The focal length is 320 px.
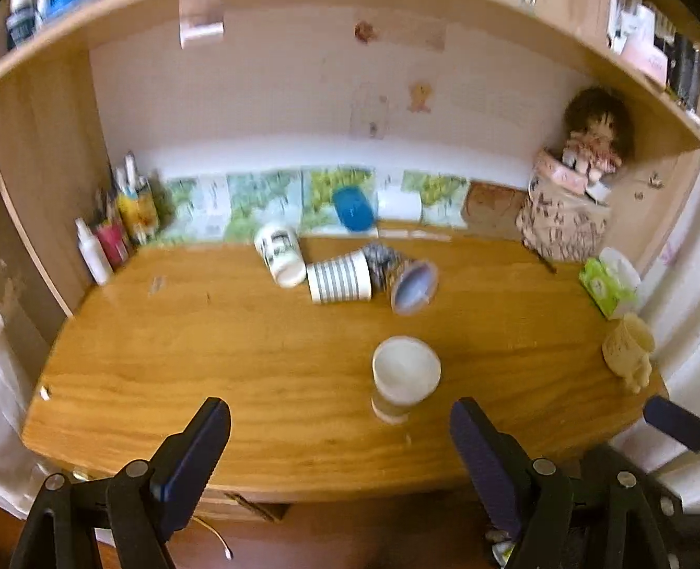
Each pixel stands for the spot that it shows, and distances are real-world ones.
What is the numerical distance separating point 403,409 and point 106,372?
0.421 metres

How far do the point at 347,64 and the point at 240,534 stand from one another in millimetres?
1266

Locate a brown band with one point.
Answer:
(405, 376)

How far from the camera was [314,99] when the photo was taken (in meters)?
0.535

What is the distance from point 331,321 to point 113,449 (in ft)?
1.186

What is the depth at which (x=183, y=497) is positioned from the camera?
64 millimetres

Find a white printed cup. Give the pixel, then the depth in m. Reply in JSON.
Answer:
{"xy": [280, 255], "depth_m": 0.491}

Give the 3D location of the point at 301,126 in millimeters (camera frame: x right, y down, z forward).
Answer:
(-90, -310, 570)

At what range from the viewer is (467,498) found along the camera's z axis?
88.5 centimetres

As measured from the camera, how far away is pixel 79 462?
0.837 feet

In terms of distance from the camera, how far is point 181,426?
0.326 m

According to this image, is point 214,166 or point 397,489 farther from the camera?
point 214,166

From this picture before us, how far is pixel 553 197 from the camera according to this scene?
0.585m

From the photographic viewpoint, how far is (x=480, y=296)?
541 millimetres

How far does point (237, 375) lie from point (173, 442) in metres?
0.336

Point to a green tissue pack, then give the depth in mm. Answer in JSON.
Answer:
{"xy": [608, 285], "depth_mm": 517}

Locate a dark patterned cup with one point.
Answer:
[407,279]

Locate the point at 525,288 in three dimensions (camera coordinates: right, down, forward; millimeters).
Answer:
(347, 0, 570)

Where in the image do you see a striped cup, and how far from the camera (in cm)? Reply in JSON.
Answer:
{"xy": [339, 277], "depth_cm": 46.1}

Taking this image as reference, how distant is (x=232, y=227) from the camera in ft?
2.091

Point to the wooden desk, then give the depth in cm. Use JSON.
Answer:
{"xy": [211, 353], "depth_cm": 41.0}

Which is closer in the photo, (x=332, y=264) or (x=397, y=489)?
(x=397, y=489)
